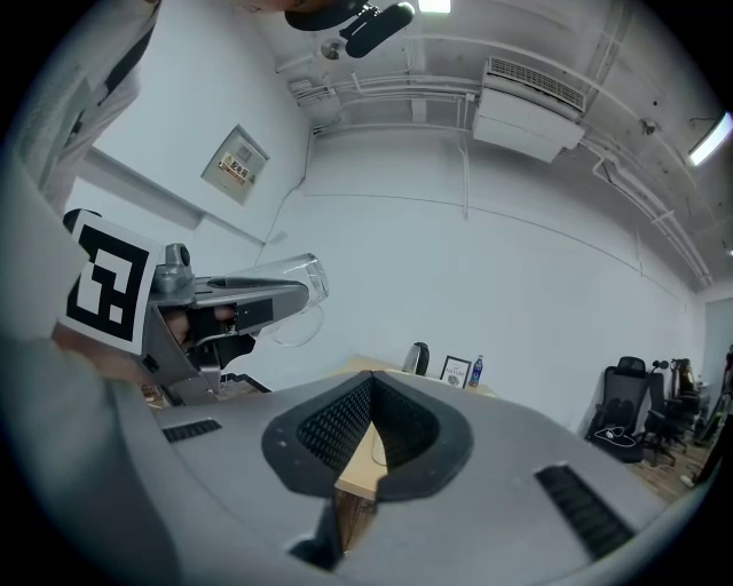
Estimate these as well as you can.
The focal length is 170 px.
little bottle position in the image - (475, 371)
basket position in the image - Can't see any basket.
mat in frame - No.
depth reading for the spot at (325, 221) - 5.3 feet.
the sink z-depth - Not in frame.
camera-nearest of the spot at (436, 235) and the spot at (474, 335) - The spot at (474, 335).
